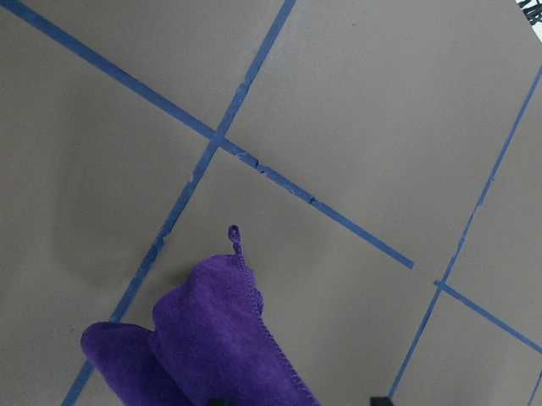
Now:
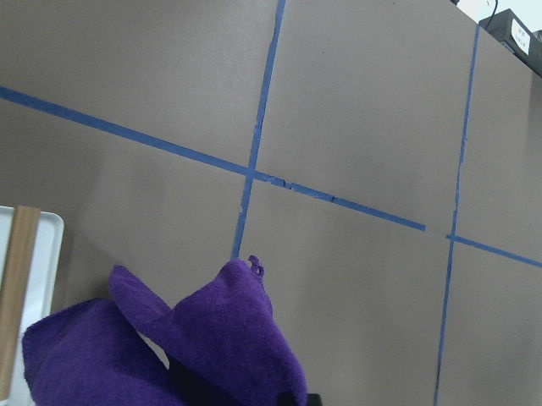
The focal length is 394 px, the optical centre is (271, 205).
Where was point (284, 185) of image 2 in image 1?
[255, 166]
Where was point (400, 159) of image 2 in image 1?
[408, 179]
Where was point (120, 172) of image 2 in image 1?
[44, 86]
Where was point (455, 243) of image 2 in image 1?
[442, 292]
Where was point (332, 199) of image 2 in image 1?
[311, 200]
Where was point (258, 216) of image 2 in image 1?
[212, 192]
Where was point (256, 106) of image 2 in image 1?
[248, 60]
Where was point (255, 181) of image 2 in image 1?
[220, 150]
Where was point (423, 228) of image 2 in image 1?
[410, 265]
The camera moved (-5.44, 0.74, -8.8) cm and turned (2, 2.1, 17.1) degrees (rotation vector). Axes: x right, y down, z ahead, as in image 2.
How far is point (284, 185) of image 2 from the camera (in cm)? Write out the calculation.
Same point in image 1: (255, 166)
Lens distortion: small
Corrected for the turn = (255, 166) rotated by (-2, -2.1, -17.1) degrees = (232, 188)
Disparity in x = 232 - 284 = -52 px
Pixels from centre = 232 - 271 = -39 px
Depth = (focal length * move right - pixels from centre * move ahead) / disparity = (394 * (-5.44) - (-39) * (-8.8)) / (-52) = (-2143.36 - 343.2) / (-52) = -2486.56 / (-52) = 47.8 cm
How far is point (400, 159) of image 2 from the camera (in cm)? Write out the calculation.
Same point in image 1: (408, 179)
Lens distortion: small
Corrected for the turn = (408, 179) rotated by (-2, -2.1, -17.1) degrees = (380, 156)
Disparity in x = 380 - 400 = -20 px
Pixels from centre = 380 - 271 = 109 px
Depth = (focal length * move right - pixels from centre * move ahead) / disparity = (394 * (-5.44) - 109 * (-8.8)) / (-20) = (-2143.36 - (-959.2)) / (-20) = -1184.16 / (-20) = 59.2 cm
